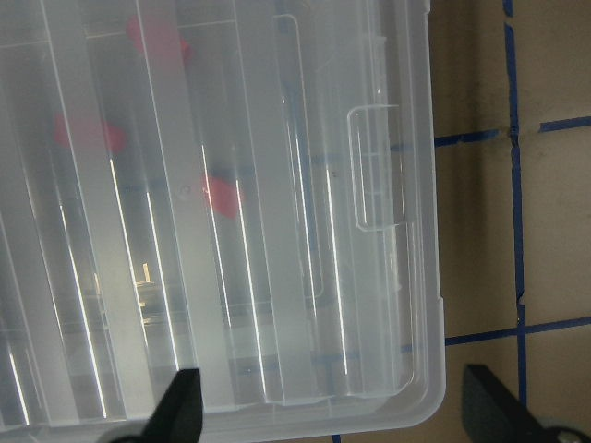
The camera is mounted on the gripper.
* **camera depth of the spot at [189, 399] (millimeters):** 130
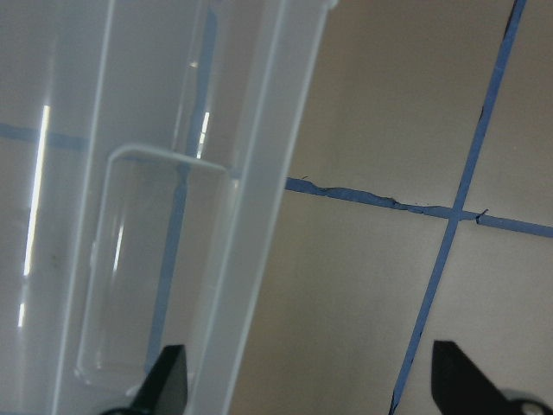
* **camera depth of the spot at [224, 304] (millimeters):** 344
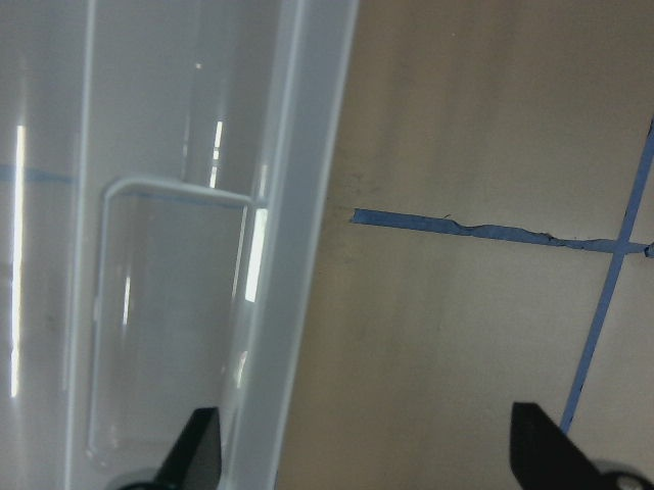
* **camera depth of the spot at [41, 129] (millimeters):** 277
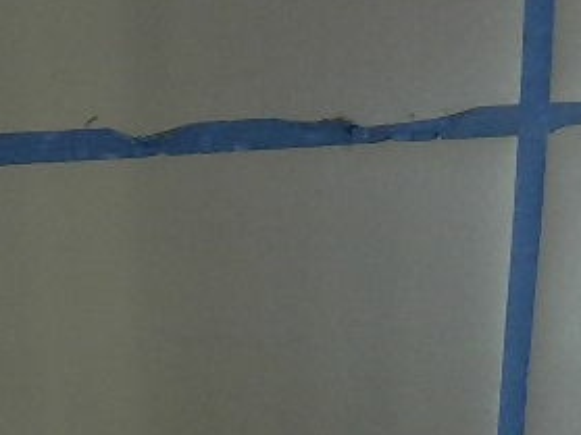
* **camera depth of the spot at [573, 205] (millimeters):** 342
